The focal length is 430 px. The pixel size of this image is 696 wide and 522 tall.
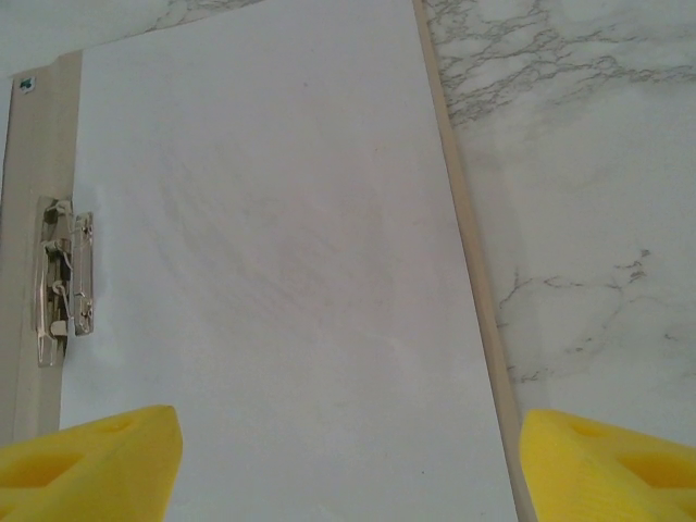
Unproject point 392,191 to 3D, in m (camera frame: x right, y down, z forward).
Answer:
(0.022, -0.036, 0.213)

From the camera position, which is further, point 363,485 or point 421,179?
point 421,179

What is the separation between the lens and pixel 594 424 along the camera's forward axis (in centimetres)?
8.1

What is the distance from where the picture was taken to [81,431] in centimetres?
7.8

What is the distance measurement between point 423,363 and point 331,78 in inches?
6.32

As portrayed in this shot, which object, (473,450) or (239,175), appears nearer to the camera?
(473,450)

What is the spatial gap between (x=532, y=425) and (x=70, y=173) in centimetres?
28.4

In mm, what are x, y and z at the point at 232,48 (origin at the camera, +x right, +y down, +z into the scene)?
(-70, -131, 258)

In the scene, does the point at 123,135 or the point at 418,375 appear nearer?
the point at 418,375

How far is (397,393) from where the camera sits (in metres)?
0.190

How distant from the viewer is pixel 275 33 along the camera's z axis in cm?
25.3

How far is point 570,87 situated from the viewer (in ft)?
0.679

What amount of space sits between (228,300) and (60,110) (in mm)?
182

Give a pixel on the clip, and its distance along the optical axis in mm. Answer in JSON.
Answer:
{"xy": [63, 277], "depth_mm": 241}

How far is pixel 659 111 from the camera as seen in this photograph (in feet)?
0.640

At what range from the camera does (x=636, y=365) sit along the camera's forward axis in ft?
0.566

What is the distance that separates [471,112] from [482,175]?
1.38 inches

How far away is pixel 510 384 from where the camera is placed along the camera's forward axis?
0.594 ft
